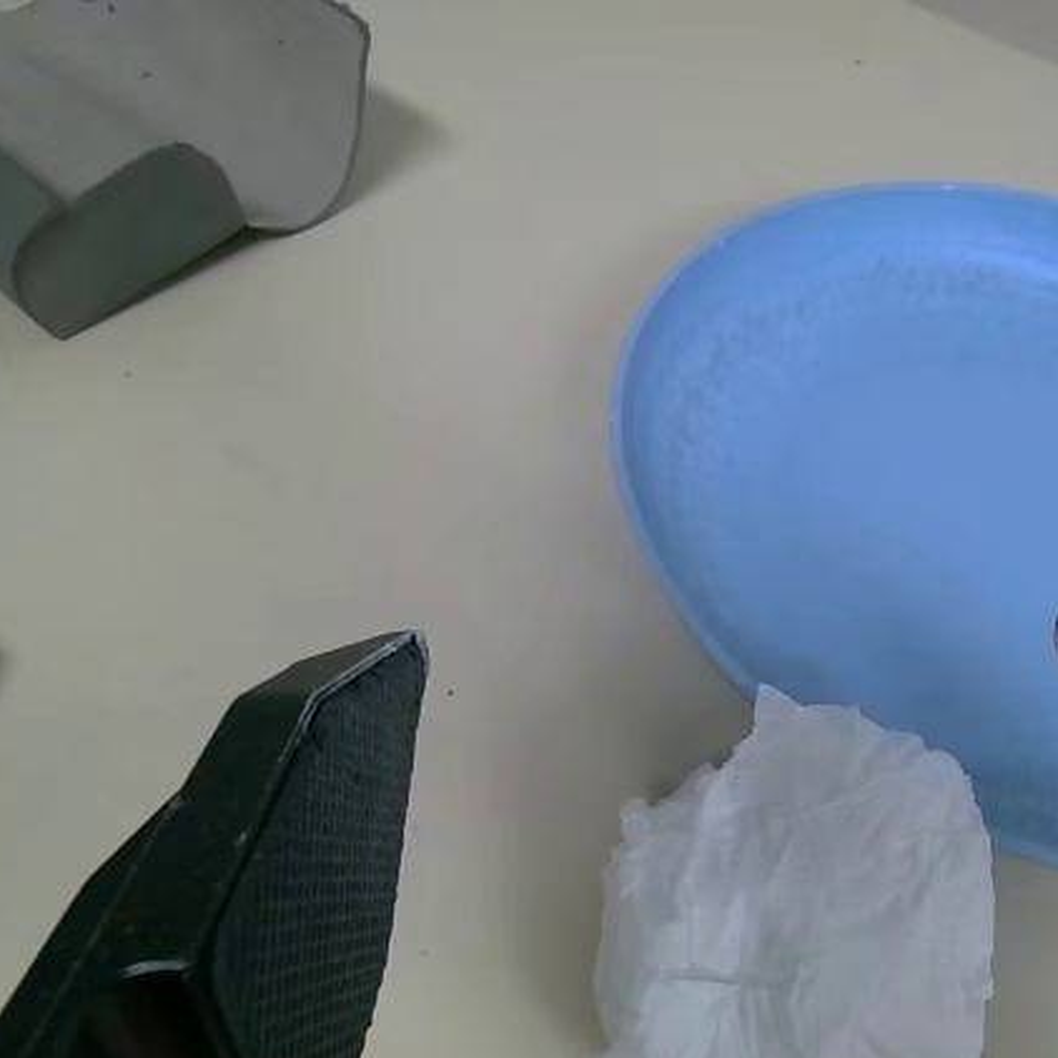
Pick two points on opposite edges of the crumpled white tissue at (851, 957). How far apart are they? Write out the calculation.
Physical size: about 5.1 cm
Endpoints: (603, 933), (992, 971)
Apparent size = sqrt((992 - 603)^2 + (971 - 933)^2) = 391 px
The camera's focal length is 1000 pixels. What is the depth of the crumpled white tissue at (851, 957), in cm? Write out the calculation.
Depth = focal length * physical size / apparent size = 1000 * 5.1 / 391 = 13.0 cm
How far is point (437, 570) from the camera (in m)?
0.205
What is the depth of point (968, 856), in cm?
13.6
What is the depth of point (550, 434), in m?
0.233
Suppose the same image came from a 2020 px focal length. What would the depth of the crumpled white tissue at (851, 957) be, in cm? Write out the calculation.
Depth = focal length * physical size / apparent size = 2020 * 5.1 / 391 = 26.3 cm
